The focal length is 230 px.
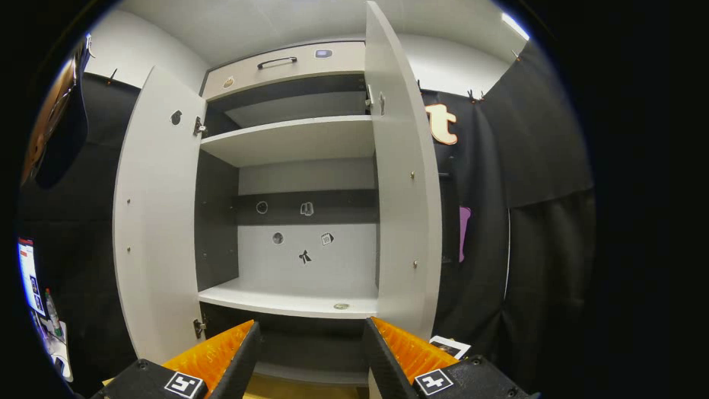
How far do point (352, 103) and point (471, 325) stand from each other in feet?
3.81

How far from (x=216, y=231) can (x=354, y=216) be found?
45.9 centimetres

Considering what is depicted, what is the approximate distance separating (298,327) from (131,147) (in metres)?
0.76

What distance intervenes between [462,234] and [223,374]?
3.256 feet

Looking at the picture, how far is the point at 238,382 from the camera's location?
6.3 cm

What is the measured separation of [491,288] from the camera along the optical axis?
855 mm

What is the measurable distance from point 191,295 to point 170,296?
9.0cm

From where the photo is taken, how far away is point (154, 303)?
0.30 meters

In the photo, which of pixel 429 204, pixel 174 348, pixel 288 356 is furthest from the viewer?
pixel 288 356

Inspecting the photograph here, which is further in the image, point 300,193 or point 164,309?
point 300,193

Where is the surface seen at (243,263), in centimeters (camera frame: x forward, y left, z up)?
(77.5, 42.2, -26.7)

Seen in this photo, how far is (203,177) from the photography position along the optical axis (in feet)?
1.84

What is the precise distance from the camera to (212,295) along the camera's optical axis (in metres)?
0.48

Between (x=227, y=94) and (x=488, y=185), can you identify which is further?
(x=488, y=185)

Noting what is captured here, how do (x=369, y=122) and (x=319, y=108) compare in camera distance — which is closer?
(x=369, y=122)

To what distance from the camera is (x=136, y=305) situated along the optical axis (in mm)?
241

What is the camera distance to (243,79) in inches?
20.57

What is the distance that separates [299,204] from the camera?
80.1 centimetres

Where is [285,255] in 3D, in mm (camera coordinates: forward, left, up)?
(776, 244, -224)

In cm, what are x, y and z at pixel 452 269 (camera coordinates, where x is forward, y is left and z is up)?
(87.7, -43.7, -30.8)

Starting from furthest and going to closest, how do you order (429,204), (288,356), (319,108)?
(319,108)
(288,356)
(429,204)

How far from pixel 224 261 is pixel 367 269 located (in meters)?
0.49

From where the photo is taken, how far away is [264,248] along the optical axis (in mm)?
782
